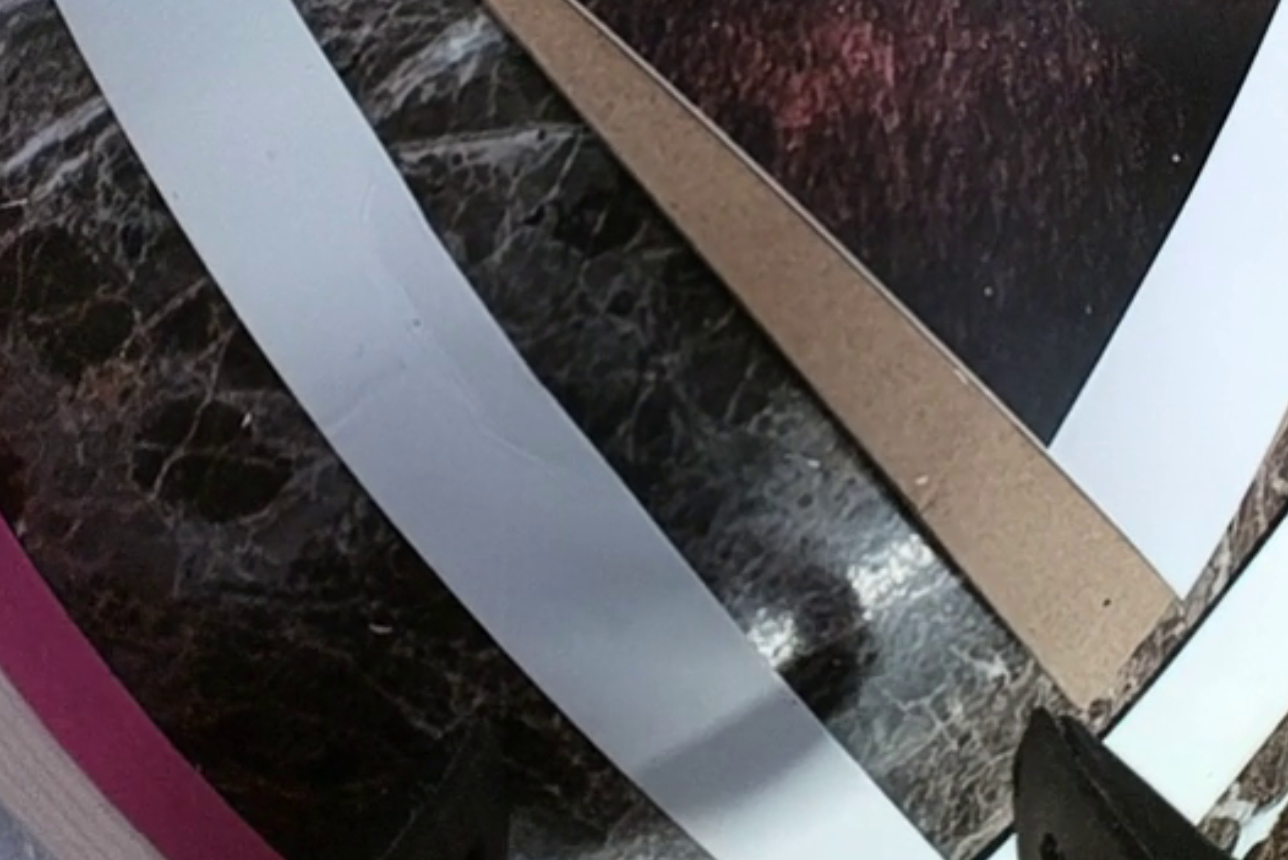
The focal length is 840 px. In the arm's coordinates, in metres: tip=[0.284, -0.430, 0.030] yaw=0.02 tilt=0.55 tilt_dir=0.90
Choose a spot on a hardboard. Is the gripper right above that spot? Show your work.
Hardboard: pixel (1066, 581)
Going straight down, the gripper lands at: (724, 724)
Gap right in the image ≈ 0.054 m
Gap up in the image ≈ 0.014 m
Image right, in the arm's axes = (cos(yaw), sin(yaw)) = (cos(0.02), sin(0.02)) = (1.000, 0.020)
Image up, in the arm's axes = (-sin(yaw), cos(yaw)) = (-0.020, 1.000)
Move = gap right * image right + gap up * image up = 0.054 * (1.000, 0.020) + 0.014 * (-0.020, 1.000) = (0.054, 0.015) m
Goal = tip + move = (0.284, -0.430) + (0.054, 0.015) = (0.338, -0.415) m
Distance to move = sqrt(0.054^2 + 0.015^2) = 0.056 m
Lined up (within 0.02 m)? 0.056 >= 0.02, so no
